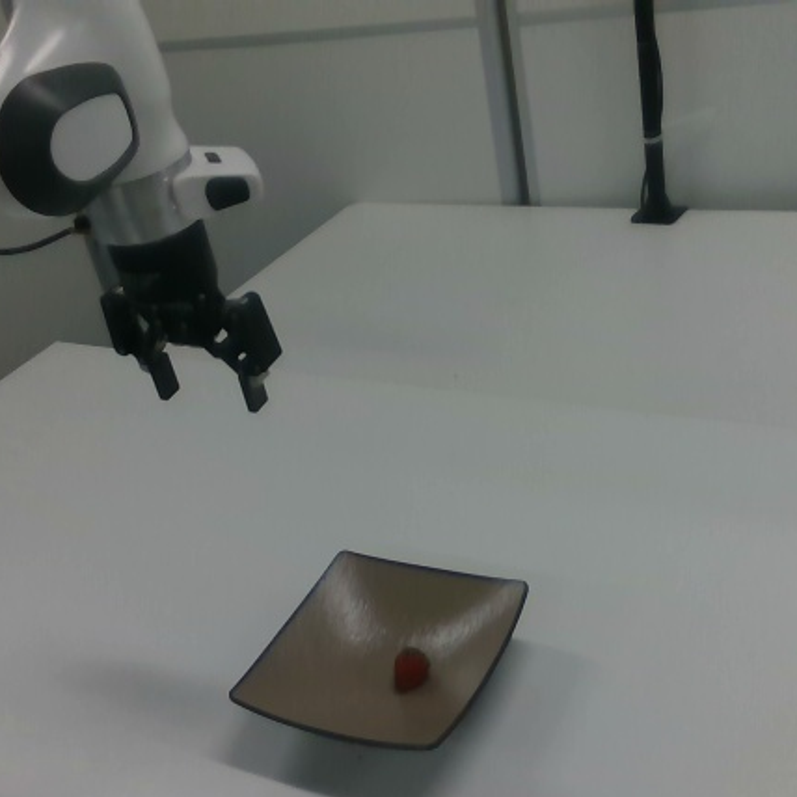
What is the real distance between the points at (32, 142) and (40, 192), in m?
0.03
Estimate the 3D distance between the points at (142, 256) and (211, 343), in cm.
9.1
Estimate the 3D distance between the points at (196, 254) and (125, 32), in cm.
16.8
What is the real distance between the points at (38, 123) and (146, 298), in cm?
19.0
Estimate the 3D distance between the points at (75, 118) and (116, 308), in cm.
23.4
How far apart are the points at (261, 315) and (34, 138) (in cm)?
23.9
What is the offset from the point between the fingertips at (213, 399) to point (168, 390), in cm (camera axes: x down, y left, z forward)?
-0.9, 4.1, 1.2
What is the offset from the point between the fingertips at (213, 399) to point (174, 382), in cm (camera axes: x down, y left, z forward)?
-1.5, 3.7, 1.8
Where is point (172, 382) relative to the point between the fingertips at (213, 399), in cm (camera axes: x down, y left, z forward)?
-1.5, 3.8, 1.6
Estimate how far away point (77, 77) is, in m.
0.72
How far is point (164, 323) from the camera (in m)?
0.90
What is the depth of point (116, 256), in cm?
84.8
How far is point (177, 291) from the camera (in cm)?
85.8
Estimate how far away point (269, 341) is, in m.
0.90
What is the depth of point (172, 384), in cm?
97.7
